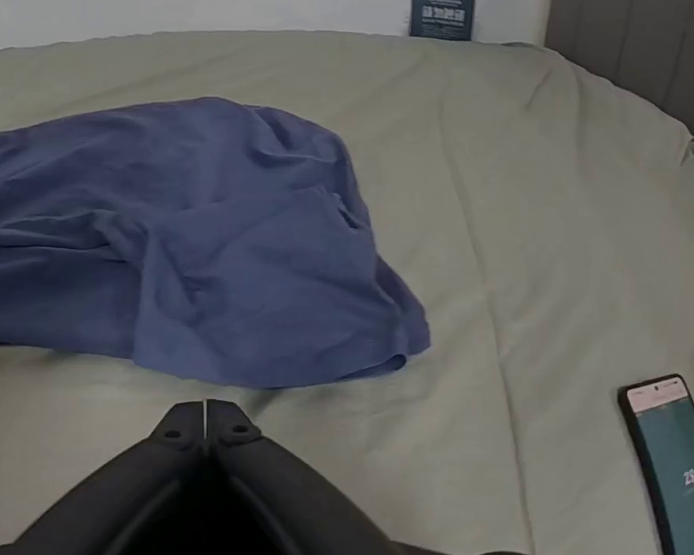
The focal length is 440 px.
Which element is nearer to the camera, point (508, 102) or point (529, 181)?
point (529, 181)

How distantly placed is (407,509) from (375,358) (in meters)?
0.092

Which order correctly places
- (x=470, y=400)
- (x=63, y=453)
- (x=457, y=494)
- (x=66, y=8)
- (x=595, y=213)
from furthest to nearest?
(x=66, y=8) > (x=595, y=213) > (x=470, y=400) > (x=457, y=494) > (x=63, y=453)

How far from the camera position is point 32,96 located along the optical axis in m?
0.518

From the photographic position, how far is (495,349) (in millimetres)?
315

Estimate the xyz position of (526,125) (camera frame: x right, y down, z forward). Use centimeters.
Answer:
(26.2, -19.7, 58.1)

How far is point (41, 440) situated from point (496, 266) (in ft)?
1.178

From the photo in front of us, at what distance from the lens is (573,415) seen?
0.284 metres

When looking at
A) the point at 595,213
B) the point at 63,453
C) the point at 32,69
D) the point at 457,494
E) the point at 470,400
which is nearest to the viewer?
the point at 63,453

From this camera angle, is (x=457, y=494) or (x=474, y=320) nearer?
(x=457, y=494)

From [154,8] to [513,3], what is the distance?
946mm

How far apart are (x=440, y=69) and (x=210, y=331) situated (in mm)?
656

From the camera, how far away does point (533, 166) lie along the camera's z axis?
50.1 centimetres

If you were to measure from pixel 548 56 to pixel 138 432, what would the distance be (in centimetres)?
101.2

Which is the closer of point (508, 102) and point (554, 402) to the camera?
point (554, 402)

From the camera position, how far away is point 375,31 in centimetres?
102.5

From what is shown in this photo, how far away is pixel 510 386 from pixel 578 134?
44.5cm

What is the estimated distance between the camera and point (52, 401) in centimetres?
22.1

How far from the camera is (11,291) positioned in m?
0.240

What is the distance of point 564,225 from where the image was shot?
429mm

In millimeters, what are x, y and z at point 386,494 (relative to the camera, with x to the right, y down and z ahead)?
(28, 118, 232)

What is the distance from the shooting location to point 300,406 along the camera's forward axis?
0.260m

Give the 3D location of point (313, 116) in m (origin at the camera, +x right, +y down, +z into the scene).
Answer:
(-0.035, -0.197, 0.522)
